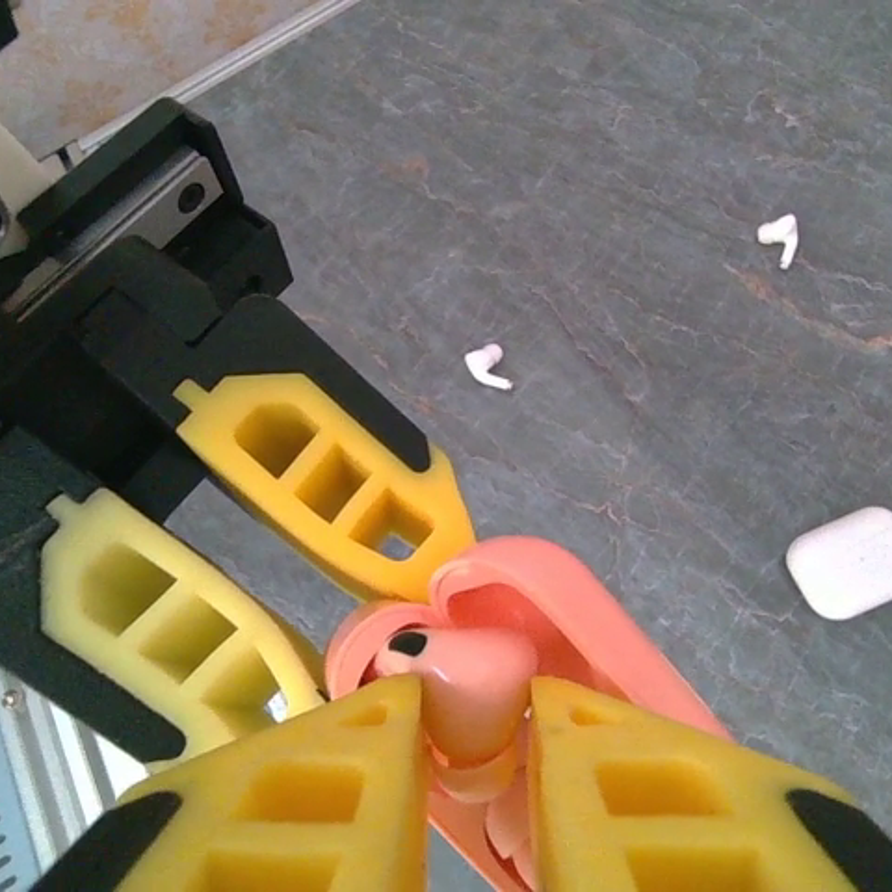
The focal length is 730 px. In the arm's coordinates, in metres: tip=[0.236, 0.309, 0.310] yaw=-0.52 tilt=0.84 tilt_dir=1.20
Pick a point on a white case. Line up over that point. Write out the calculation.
White case: pixel (853, 562)
Going straight down, the gripper lands at: (482, 713)
Error right in the image ≈ 0.138 m
Error up in the image ≈ 0.072 m
Image right, in the arm's axes = (cos(yaw), sin(yaw)) = (cos(-0.52), sin(-0.52)) = (0.868, -0.497)
Image up, in the arm's axes = (-sin(yaw), cos(yaw)) = (0.497, 0.868)
Move = error right × image right + error up × image up = 0.138 × (0.868, -0.497) + 0.072 × (0.497, 0.868) = (0.156, -0.006) m
New position = tip + move = (0.236, 0.309) + (0.156, -0.006) = (0.392, 0.303) m
Length of the move = √(0.156² + (-0.006)²) = 0.156 m
Lined up before the move (within 0.02 m)? 0.156 ≥ 0.02, so no
